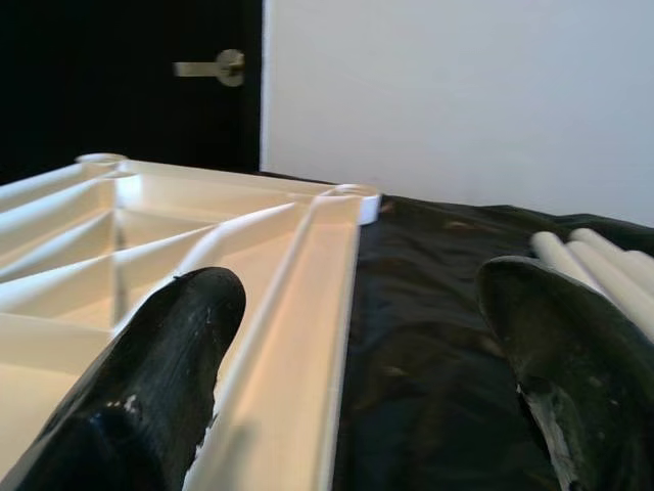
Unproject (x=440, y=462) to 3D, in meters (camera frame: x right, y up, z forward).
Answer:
(0.052, -0.103, 0.189)

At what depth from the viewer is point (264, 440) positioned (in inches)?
6.76

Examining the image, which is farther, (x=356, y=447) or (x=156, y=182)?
(x=156, y=182)

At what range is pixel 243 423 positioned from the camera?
7.10 inches

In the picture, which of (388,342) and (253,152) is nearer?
(388,342)

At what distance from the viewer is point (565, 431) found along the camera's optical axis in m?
0.069

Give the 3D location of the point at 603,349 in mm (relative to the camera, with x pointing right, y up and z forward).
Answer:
(42, -17, 63)

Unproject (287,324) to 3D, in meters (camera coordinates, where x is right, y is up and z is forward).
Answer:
(-0.026, -0.054, 0.259)

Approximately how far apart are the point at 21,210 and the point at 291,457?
1.158 ft

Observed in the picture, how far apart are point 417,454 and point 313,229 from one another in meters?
0.269

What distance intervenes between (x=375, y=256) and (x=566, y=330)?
0.353 metres

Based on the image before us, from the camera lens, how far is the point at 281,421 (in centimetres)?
18.1

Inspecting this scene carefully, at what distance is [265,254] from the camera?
1.208 feet

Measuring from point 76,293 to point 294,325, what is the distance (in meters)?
0.144

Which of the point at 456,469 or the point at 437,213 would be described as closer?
the point at 456,469

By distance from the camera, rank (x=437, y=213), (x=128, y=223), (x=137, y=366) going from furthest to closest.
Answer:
(x=437, y=213)
(x=128, y=223)
(x=137, y=366)

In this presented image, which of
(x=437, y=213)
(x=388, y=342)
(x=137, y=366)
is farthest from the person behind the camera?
(x=437, y=213)

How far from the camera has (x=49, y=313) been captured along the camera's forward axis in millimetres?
251

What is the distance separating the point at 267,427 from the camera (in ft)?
0.587

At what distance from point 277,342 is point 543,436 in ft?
0.590

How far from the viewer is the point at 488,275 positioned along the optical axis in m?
0.096

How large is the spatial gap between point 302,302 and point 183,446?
21.9 centimetres

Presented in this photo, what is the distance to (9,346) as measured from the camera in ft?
0.721
